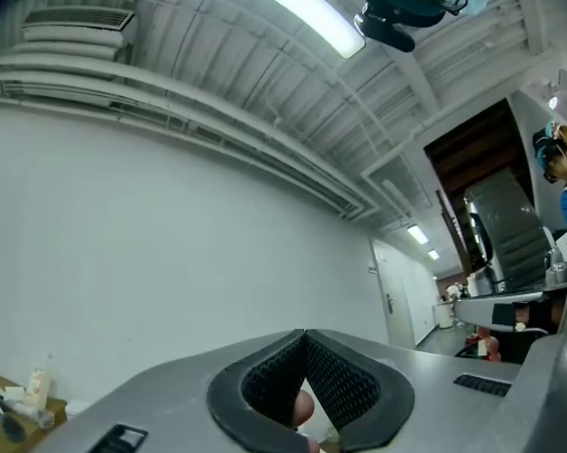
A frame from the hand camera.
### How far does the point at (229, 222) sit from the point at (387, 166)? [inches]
77.3 inches

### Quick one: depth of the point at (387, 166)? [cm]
189.0 centimetres

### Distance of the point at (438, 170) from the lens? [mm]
1521 millimetres

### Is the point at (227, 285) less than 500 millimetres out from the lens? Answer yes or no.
no

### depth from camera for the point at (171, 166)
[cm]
119.9 centimetres

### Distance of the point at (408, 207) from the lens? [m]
2.190 metres

